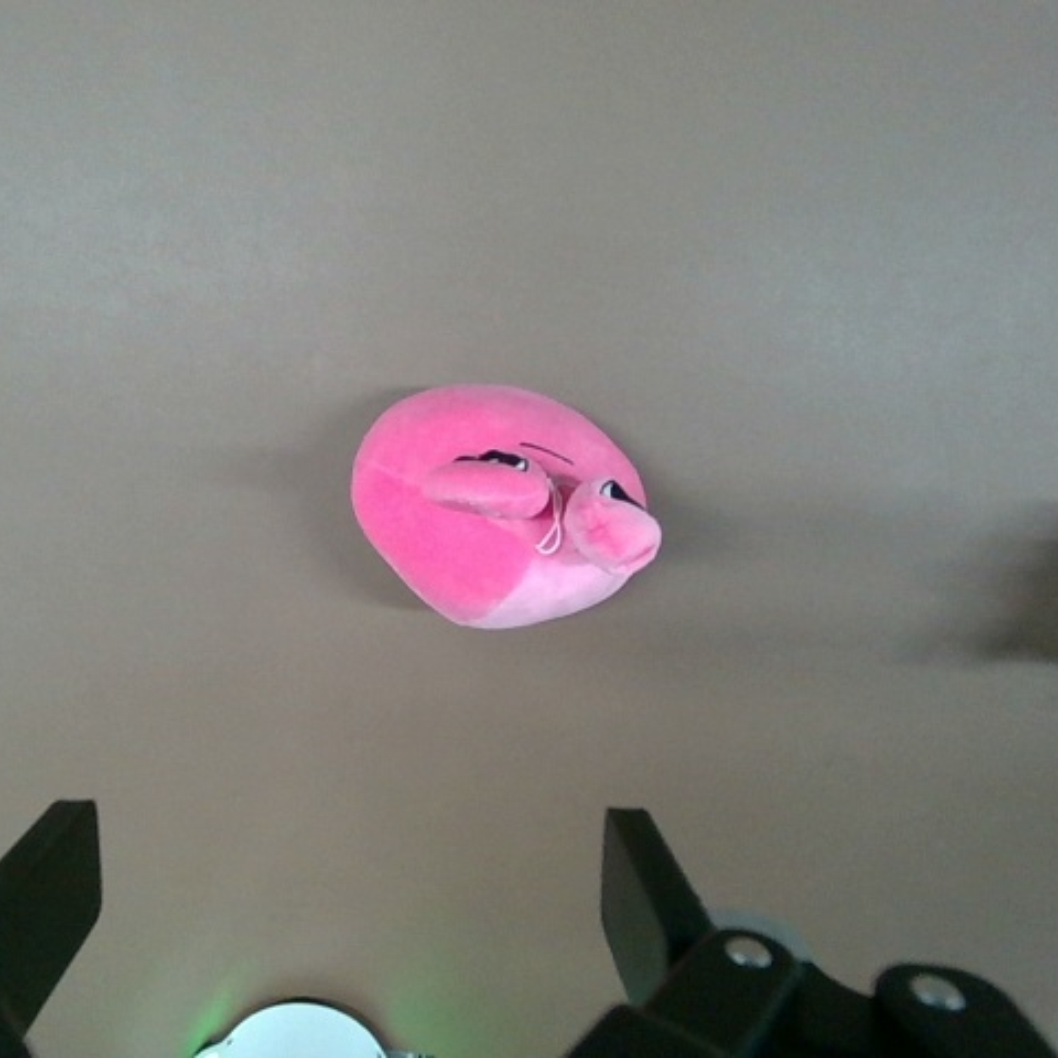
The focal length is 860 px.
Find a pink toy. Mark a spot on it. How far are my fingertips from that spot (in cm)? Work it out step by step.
Where the fingertips would meet: pixel (351, 861), depth ≈ 16.4 cm
Pink toy: pixel (494, 497), depth ≈ 41.7 cm
Forward = object depth − fingertip depth = 41.7 − 16.4 = 25.3 cm
Right of the fingertips ≈ 5.4 cm
Down from the fingertips ≈ -8.2 cm
Distance = √(forward² + right² + down²) = √(25.3² + 5.4² + (-8.2)²) = 27.1 cm
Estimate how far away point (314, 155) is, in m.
0.558
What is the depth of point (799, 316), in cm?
57.0
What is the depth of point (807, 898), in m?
0.663
